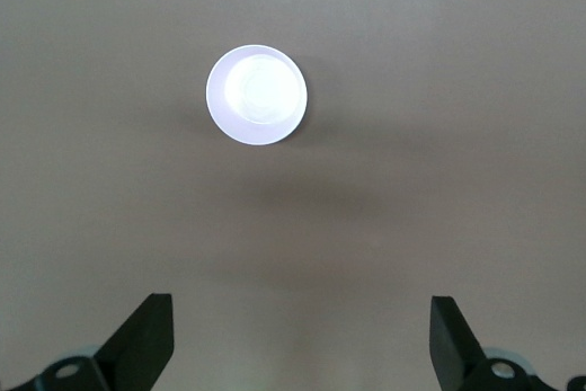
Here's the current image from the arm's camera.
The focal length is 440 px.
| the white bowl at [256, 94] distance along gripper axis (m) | 0.40 |
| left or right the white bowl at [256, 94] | left |
